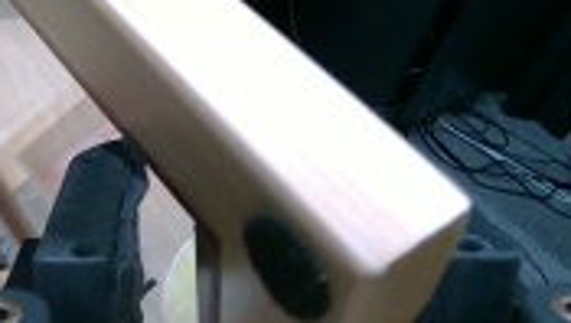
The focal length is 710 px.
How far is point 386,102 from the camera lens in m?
1.775

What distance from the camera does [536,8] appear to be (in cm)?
195.5

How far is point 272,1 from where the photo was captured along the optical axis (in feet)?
5.399

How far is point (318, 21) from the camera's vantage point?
1657 mm

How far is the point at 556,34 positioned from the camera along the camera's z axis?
211.9cm

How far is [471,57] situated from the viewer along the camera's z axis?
1913mm

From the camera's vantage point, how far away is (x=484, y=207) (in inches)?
72.82
